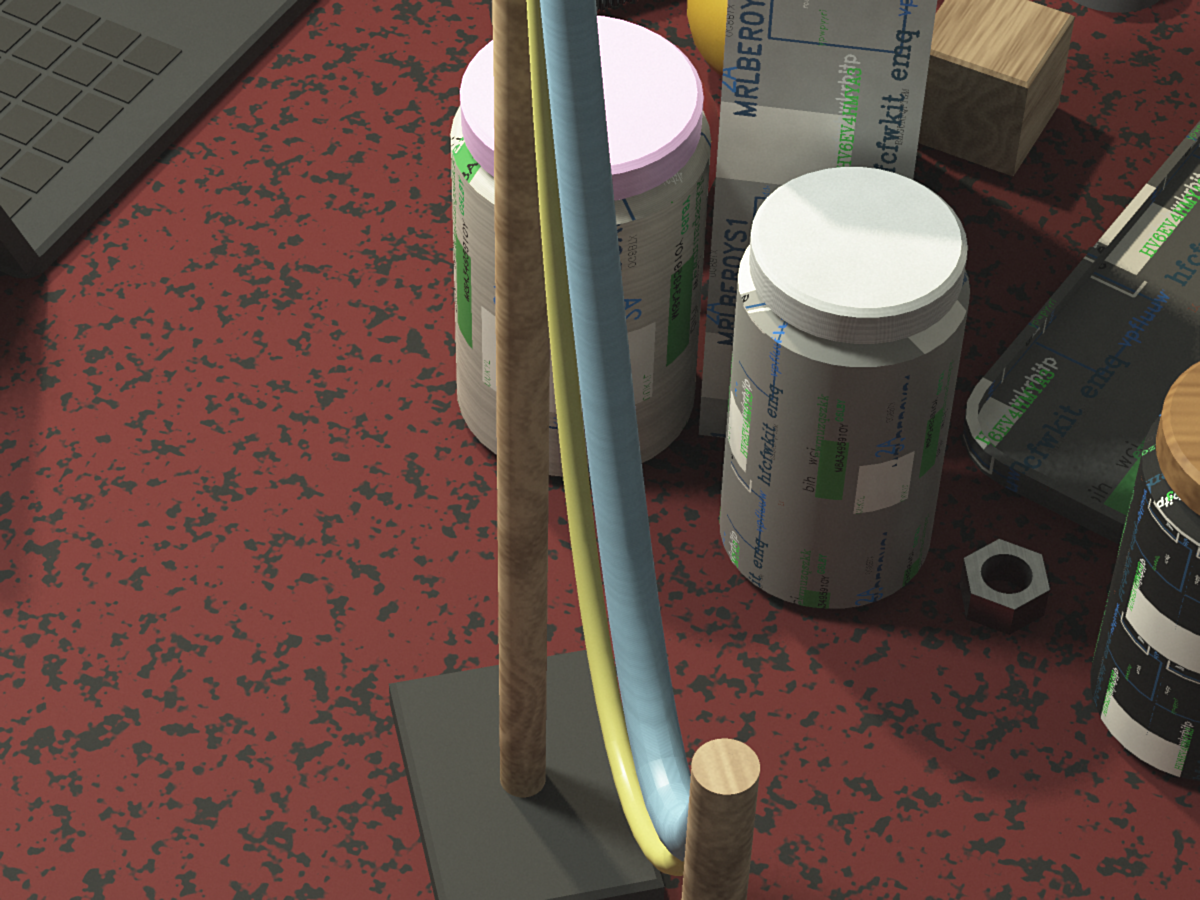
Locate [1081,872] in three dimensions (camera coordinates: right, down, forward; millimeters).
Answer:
(146, 128, 885)

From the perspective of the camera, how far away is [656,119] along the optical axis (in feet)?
2.943

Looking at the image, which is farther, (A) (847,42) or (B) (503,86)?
(A) (847,42)

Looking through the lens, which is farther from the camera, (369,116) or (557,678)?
(369,116)

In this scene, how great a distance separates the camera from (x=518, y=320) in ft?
2.389

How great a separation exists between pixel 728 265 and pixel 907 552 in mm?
109

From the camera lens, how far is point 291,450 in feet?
3.258

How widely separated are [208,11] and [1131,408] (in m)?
0.388

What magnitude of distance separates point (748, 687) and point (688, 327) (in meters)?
0.121

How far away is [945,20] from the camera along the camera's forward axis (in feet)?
3.544

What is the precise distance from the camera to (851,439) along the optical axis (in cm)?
88.3

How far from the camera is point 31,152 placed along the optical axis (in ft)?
3.519

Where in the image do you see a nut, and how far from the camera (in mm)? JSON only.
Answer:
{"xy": [1011, 570], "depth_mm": 956}

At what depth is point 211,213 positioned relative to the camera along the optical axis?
3.511 ft

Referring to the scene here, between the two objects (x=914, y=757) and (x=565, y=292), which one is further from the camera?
(x=914, y=757)

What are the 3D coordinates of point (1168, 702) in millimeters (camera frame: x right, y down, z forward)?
(172, 76, 880)

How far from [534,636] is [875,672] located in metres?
0.155

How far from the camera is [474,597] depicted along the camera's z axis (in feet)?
3.122
